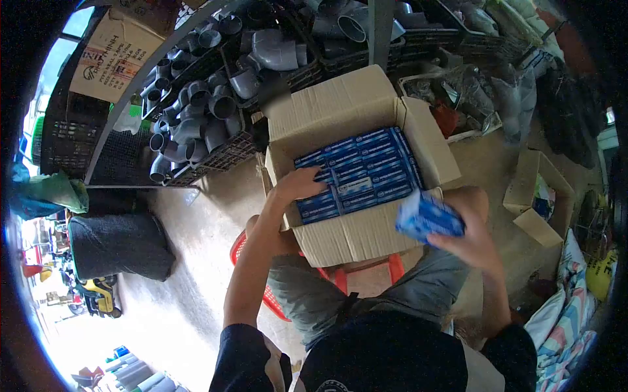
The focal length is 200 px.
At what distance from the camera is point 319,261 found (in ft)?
1.460

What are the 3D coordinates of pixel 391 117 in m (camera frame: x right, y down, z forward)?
(0.199, -0.223, 0.485)

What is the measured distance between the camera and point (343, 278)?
79.4cm

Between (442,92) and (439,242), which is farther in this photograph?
(442,92)

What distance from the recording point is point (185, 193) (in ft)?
3.845

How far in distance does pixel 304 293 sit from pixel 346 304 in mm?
110

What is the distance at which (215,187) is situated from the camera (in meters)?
1.101

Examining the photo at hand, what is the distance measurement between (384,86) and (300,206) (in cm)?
36.8

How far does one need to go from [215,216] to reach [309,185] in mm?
939

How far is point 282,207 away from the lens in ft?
1.279

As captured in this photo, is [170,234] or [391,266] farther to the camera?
[170,234]

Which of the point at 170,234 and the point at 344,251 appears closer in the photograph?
the point at 344,251

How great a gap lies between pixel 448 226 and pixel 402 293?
0.258 metres

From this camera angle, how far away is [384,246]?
0.403 meters

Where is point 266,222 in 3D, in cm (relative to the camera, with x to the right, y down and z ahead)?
(-9.4, 4.2, 36.0)

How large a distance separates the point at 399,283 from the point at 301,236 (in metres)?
0.284

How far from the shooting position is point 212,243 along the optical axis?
111.2cm

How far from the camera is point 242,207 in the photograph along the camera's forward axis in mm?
1072

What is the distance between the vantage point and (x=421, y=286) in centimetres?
40.7

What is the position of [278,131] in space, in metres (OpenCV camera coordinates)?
(-0.100, -0.172, 0.481)

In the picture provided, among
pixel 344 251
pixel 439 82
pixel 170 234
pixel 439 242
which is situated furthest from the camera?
pixel 170 234

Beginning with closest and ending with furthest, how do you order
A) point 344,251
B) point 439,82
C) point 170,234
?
point 344,251
point 439,82
point 170,234

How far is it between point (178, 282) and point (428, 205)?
1.784 meters
